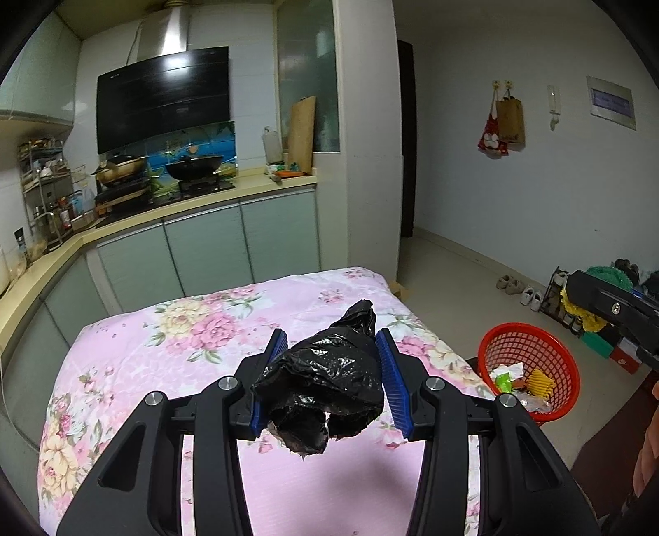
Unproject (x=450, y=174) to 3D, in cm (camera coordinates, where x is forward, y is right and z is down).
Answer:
(196.0, 108.5, -88.4)

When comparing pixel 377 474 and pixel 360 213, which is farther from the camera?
pixel 360 213

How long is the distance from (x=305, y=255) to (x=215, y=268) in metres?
0.48

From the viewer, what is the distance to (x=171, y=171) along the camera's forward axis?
1021 millimetres

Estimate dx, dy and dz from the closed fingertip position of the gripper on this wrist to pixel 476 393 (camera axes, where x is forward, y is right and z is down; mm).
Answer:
(114, 179, 110)

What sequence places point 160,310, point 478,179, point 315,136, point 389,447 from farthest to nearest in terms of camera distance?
point 478,179 > point 315,136 > point 160,310 > point 389,447

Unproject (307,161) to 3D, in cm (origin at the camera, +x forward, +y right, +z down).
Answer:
(116.0, -10.3, -55.1)

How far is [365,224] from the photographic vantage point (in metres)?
1.12

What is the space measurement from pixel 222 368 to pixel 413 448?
0.26 meters

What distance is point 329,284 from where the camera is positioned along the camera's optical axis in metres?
0.49

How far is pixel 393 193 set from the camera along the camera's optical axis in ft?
3.68

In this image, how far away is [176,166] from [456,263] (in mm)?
2130

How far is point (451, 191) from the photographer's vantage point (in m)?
2.03

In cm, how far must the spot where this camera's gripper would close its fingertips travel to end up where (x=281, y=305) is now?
30.8

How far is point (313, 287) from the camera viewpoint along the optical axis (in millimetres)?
476

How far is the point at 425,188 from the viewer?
7.472 ft

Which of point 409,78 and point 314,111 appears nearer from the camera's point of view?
point 314,111

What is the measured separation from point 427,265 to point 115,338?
2.05 metres

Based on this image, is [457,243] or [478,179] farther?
[457,243]

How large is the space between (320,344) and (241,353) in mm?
285

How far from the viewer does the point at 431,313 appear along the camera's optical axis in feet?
4.76

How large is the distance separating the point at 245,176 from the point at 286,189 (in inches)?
19.31

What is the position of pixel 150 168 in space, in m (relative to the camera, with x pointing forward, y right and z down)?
(1.176, -1.099, -0.650)

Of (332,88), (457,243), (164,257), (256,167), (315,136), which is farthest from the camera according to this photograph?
(457,243)

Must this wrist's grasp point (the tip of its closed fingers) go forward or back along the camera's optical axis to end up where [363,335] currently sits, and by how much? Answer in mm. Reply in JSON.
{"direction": "back", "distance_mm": 20}

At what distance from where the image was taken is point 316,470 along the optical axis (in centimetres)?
19.3

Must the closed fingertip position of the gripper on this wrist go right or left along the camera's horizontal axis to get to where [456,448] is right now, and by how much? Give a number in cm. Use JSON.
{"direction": "right", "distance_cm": 3.2}
